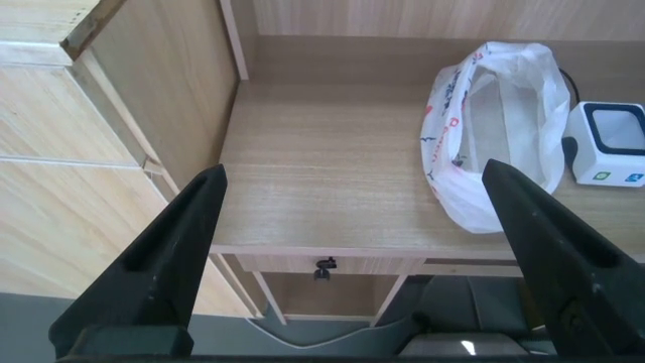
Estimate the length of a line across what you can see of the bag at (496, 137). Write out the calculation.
Actual size ≈ 18.6 cm
Opposite edges: (420, 133), (561, 142)
Size in the image = √((561 - 420)² + (142 - 133)²) = 141 px
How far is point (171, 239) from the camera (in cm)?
9.1
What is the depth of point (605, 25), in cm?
63.2
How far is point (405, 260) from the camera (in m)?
0.492
